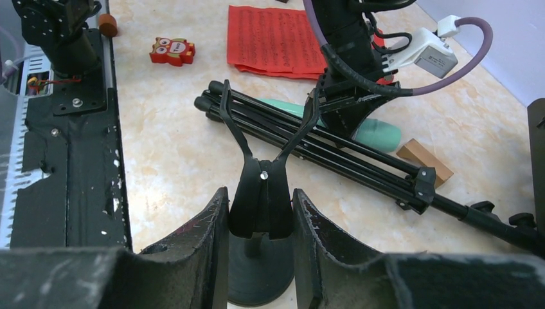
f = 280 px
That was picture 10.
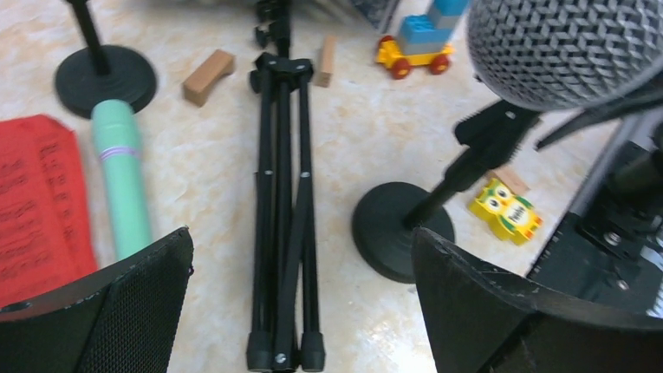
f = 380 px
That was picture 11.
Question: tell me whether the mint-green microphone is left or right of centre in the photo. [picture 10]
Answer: Right.

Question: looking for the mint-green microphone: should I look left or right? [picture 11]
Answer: Left.

